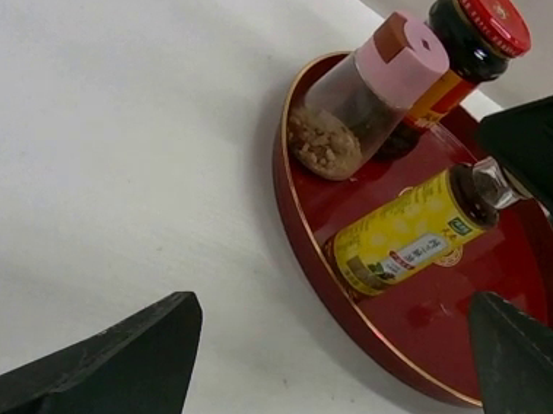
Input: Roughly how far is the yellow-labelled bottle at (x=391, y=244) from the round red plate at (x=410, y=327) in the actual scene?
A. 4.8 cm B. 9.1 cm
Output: B. 9.1 cm
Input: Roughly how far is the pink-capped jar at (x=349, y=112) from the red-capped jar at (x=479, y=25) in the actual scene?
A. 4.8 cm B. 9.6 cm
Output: B. 9.6 cm
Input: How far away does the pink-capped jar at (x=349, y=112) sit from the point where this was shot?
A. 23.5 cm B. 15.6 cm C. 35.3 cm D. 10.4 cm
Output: C. 35.3 cm
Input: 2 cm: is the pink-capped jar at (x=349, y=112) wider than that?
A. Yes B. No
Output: A. Yes
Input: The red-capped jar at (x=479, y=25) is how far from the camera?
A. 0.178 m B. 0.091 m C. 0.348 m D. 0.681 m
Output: C. 0.348 m
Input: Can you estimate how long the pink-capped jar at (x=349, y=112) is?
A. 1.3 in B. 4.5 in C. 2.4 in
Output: B. 4.5 in
